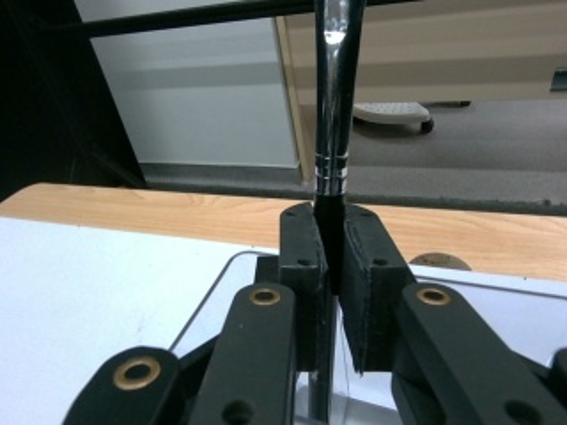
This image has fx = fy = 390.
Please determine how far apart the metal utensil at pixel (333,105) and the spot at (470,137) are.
~1.77 metres
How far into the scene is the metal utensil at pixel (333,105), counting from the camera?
~0.08 metres
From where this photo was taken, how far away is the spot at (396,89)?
~1.26 metres
